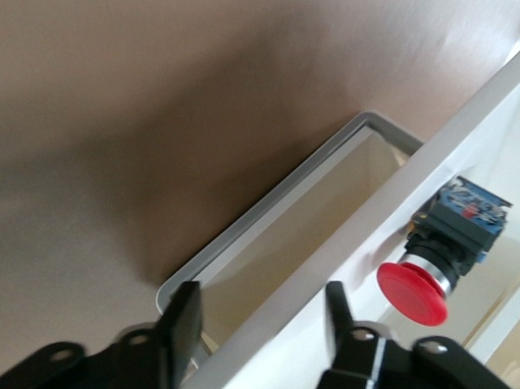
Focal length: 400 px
The left/right displacement of the button @ (x=439, y=255) relative to the tool tip is 0.082 meters right.
Ignoring sideways offset, the button @ (x=439, y=255) is ahead of the fingertips along the tool axis by 0.023 meters.
The up/down offset of the button @ (x=439, y=255) from the tool axis, in the gripper frame, is 0.012 meters up.
